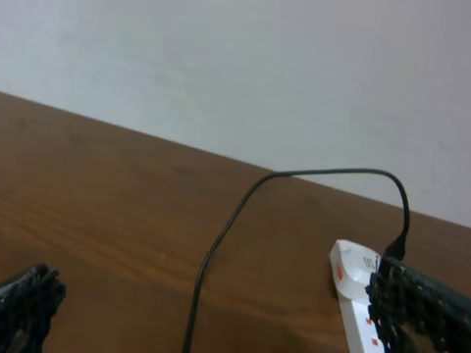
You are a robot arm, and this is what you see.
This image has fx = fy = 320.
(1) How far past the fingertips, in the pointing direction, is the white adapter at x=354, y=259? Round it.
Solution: 0.19 m in the pointing direction.
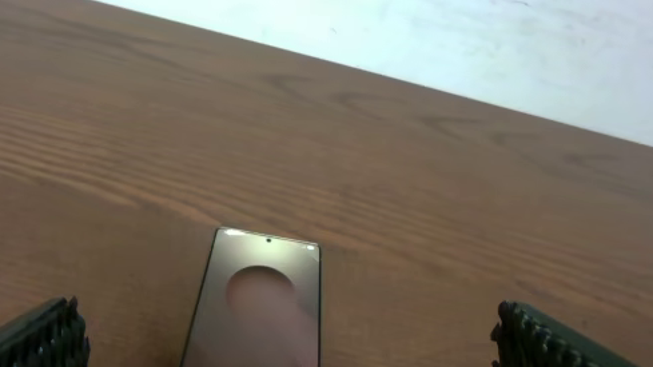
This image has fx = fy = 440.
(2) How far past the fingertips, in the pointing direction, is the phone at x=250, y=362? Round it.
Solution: 0.10 m in the pointing direction.
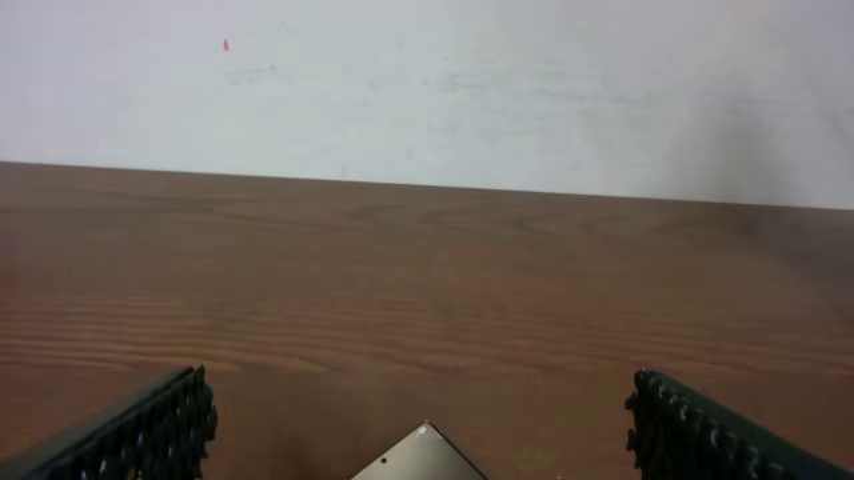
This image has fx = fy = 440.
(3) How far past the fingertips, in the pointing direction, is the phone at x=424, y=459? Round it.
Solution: 0.10 m in the pointing direction.
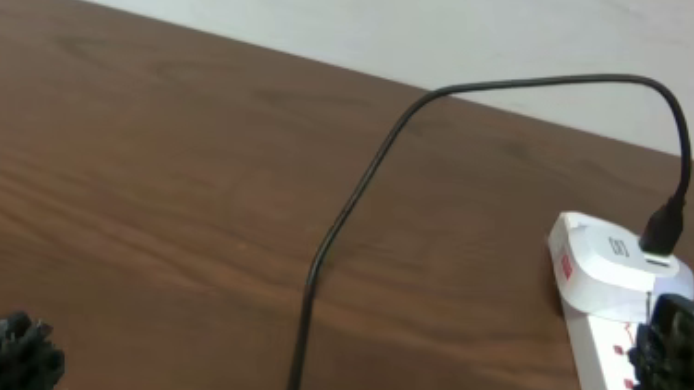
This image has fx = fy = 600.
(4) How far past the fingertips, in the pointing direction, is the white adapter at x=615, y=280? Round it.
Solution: 0.19 m in the pointing direction.
